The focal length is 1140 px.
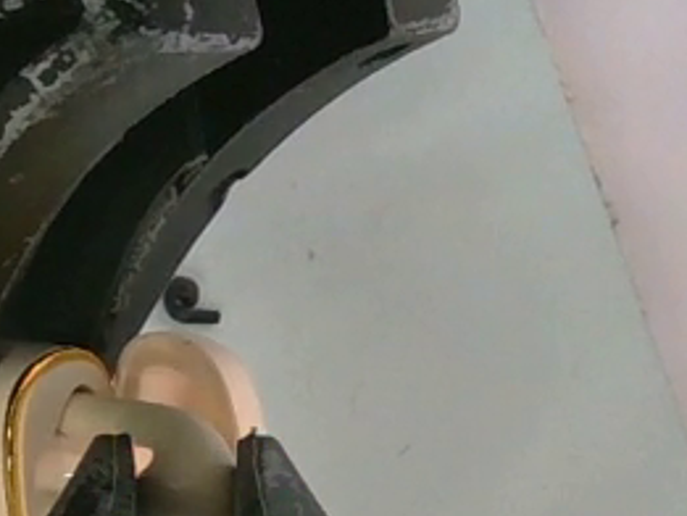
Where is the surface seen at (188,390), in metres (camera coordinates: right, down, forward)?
(-0.022, 0.019, 0.157)

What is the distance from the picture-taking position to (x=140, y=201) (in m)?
0.157

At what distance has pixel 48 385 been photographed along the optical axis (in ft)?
0.501

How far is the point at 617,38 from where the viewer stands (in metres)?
0.693

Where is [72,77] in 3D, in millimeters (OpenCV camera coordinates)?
(-24, -16, 98)

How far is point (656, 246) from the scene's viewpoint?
0.717 meters

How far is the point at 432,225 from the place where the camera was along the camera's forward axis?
1.955 ft

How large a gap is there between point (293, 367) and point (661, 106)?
30.5 cm

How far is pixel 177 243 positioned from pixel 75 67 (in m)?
0.072

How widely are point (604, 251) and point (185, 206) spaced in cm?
57.6

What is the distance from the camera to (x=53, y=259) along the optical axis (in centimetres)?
16.5

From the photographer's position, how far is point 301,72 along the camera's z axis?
143 millimetres

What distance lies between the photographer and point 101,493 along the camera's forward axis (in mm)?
113

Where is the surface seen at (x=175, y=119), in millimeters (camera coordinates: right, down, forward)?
(-23, -18, 152)

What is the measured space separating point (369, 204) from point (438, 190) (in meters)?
0.055

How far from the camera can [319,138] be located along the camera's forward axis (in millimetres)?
550

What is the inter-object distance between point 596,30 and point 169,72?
0.622m

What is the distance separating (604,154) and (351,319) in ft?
0.828
